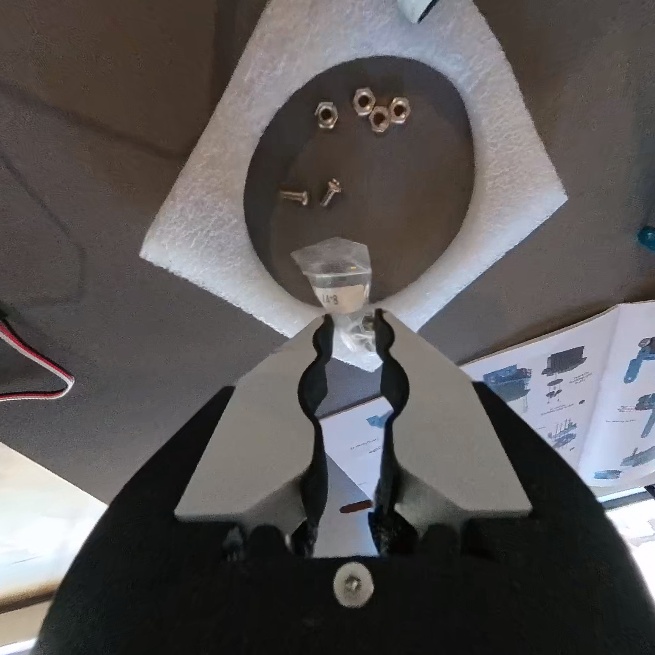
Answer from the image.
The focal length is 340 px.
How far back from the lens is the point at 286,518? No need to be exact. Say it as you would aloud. Seven centimetres.
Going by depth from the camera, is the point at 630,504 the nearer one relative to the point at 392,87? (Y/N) N.
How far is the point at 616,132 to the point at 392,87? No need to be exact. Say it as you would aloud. Nine centimetres.
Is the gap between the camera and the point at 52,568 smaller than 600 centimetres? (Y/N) Y.
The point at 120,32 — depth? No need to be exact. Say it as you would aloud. Ten centimetres.
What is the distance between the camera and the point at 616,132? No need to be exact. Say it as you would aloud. Thirteen centimetres.
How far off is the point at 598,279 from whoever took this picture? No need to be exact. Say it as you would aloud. Seventeen centimetres.
